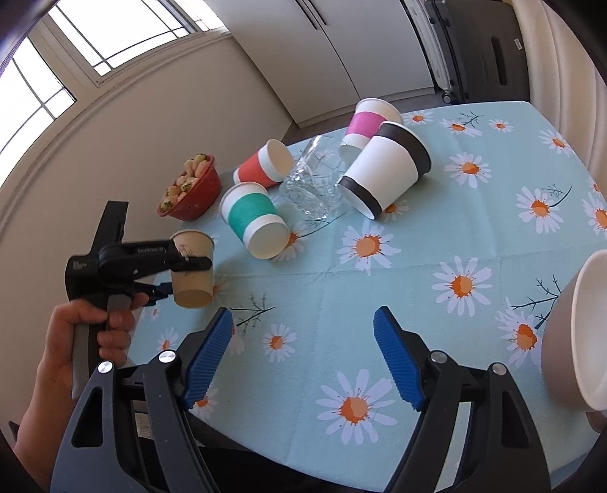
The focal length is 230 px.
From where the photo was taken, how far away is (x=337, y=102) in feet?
4.34

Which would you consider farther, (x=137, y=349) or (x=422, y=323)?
(x=137, y=349)

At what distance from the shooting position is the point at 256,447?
0.16m

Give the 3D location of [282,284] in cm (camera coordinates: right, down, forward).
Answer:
(-2.0, 3.8, 26.4)

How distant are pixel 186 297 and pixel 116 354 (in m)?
0.11

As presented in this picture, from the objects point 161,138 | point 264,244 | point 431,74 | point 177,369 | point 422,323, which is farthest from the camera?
point 431,74

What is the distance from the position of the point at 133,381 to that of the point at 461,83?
1279 mm

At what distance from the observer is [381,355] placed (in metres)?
0.17

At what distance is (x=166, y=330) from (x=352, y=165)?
377 mm

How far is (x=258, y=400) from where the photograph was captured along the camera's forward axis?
0.20m

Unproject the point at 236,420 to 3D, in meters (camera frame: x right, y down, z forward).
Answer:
(-0.067, 0.177, 0.190)

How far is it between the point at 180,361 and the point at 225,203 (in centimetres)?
24.6

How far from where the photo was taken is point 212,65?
2.943 ft

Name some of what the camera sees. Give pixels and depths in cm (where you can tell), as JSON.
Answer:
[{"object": "beige bowl", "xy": [581, 334]}, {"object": "black-banded cup", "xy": [387, 173], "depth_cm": 20.6}, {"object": "glass", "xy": [315, 184]}, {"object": "red-banded cup", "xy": [264, 165], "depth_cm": 34.0}, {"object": "pink-banded cup", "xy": [364, 127], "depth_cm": 25.7}, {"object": "tablecloth", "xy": [379, 296], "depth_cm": 19.8}]

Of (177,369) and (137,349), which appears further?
(137,349)

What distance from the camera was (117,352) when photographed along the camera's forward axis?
0.512ft

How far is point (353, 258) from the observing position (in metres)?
0.23

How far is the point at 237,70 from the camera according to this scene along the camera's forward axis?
1061mm
